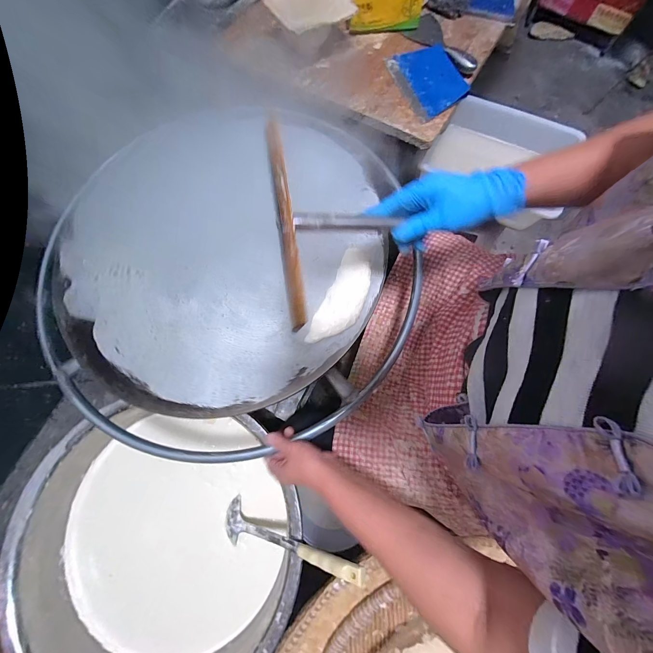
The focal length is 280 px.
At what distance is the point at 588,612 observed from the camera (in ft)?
0.53

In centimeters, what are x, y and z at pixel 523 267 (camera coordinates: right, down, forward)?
(17.5, -5.2, 25.1)

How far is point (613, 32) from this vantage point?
4.028ft

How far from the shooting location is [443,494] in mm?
410

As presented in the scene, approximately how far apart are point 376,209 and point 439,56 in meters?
0.54

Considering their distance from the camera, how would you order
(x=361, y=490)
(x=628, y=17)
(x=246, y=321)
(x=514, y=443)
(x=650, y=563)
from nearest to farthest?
1. (x=650, y=563)
2. (x=514, y=443)
3. (x=361, y=490)
4. (x=246, y=321)
5. (x=628, y=17)

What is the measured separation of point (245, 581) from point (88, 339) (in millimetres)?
556

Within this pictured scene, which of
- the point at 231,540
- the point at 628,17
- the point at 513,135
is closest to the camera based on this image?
the point at 231,540

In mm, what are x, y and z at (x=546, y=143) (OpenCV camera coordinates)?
(641, -531, 821)

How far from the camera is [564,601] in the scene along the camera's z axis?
0.567 ft

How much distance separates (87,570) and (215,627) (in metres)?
0.28

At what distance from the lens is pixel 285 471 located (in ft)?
1.29

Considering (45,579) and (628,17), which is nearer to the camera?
(45,579)

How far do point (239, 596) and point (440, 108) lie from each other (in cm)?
106.9

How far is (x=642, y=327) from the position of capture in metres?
0.17

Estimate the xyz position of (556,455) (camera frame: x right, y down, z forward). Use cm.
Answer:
(14.7, 8.2, 18.1)

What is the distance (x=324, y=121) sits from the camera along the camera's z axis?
613mm

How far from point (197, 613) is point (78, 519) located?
1.010ft

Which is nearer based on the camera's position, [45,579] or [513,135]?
[45,579]

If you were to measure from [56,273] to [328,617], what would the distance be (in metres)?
0.77

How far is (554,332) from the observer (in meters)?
0.22

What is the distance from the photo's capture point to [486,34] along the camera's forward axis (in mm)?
640

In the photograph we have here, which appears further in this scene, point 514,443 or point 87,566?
point 87,566
